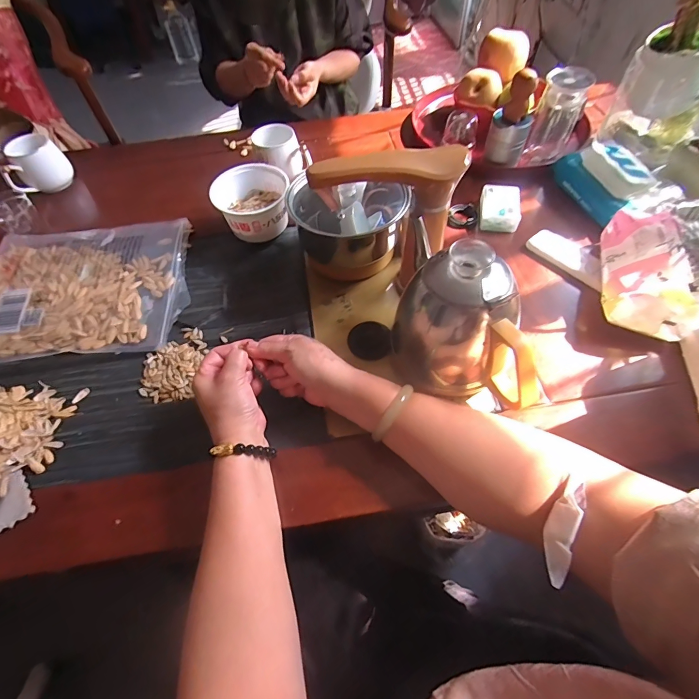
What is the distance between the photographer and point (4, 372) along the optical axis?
489 mm

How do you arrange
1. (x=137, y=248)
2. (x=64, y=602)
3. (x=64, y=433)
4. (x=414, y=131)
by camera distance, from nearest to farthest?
(x=64, y=433) < (x=137, y=248) < (x=414, y=131) < (x=64, y=602)

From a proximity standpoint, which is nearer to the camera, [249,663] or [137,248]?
[249,663]

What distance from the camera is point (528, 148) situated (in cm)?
66.7

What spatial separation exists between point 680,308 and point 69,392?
73.4 cm

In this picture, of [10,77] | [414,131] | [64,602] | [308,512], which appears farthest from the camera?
[10,77]

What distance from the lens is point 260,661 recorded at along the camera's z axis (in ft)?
0.855

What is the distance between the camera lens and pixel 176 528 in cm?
36.7

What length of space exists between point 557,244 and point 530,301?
0.111 meters

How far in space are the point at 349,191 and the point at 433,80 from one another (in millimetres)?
2485

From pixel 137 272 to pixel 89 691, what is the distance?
0.996 m

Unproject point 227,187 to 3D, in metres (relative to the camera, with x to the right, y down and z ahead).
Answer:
(-0.191, -0.253, 0.587)

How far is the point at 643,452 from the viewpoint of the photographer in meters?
0.398

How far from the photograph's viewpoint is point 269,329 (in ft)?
1.679

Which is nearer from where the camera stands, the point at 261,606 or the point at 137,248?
the point at 261,606

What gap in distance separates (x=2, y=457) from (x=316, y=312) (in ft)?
1.256

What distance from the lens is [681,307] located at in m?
0.423

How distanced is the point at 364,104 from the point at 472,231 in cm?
89.3

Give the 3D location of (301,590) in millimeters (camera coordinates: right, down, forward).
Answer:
(-54, 268, 418)

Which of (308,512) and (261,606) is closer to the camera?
(261,606)

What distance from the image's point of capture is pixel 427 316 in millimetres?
398

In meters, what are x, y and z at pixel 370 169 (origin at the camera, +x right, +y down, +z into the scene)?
(0.020, -0.177, 0.368)

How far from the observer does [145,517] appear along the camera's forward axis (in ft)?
1.227
